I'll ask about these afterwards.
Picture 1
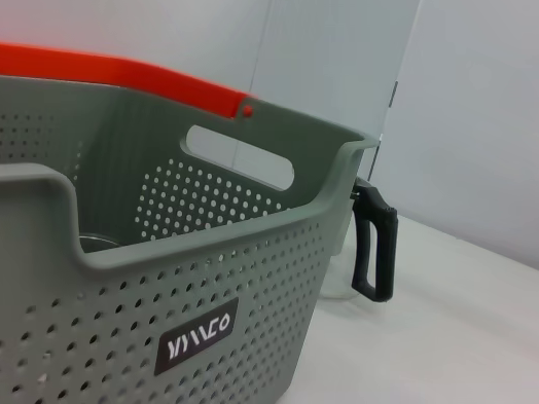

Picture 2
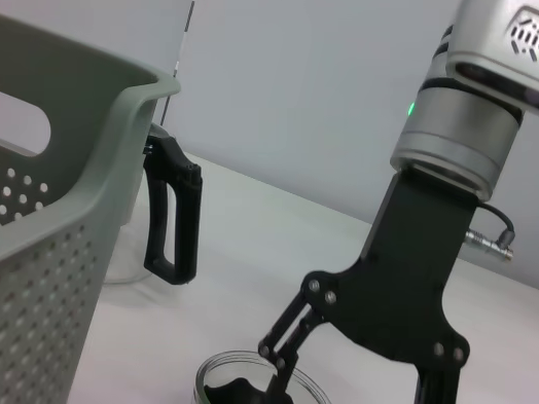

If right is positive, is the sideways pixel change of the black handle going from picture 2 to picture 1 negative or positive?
positive
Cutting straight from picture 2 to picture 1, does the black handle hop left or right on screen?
right
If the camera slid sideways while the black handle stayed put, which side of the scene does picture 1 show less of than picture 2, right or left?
right
